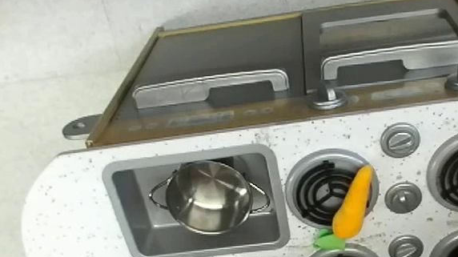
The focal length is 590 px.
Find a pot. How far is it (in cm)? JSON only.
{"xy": [210, 200], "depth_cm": 88.9}
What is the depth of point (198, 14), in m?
1.27
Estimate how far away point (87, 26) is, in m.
1.28
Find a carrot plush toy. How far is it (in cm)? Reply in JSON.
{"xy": [354, 202], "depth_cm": 84.3}
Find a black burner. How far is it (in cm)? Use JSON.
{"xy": [318, 194], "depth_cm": 85.3}
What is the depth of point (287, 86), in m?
0.90
